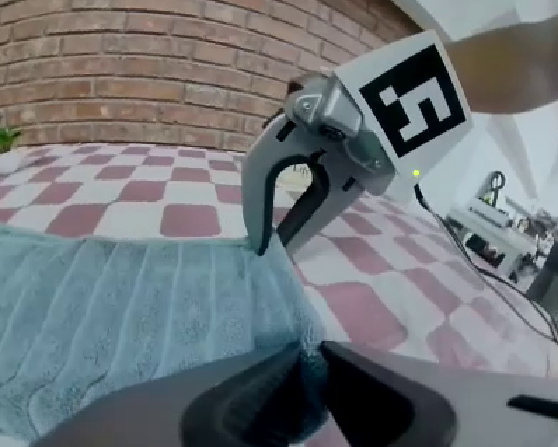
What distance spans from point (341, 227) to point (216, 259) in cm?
21.5

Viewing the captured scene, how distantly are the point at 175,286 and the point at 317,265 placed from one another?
0.473ft

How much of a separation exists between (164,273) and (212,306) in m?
0.05

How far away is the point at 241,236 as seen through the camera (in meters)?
0.25

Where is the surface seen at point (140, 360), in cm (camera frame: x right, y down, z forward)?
(-9.9, 9.2, 11.9)

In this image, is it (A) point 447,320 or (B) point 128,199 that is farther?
(B) point 128,199

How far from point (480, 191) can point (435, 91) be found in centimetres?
225.3

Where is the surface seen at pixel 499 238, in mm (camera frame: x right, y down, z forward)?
(1119, 65, 732)

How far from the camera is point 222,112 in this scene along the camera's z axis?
589 mm

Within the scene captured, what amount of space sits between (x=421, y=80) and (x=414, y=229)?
1.335ft

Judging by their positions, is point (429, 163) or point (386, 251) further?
point (386, 251)

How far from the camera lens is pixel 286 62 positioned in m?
0.56

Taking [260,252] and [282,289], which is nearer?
[282,289]

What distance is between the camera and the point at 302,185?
0.48 metres

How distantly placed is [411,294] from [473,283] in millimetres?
178

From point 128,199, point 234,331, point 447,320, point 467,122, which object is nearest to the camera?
point 467,122

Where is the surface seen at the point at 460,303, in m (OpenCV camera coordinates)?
(0.240, 0.106, 0.208)

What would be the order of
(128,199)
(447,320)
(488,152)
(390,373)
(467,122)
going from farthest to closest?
1. (488,152)
2. (128,199)
3. (447,320)
4. (467,122)
5. (390,373)

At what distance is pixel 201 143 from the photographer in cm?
61.3

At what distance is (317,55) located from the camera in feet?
1.89

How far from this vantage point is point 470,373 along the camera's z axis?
4.5 centimetres

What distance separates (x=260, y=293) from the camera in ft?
0.53

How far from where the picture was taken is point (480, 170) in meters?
1.28
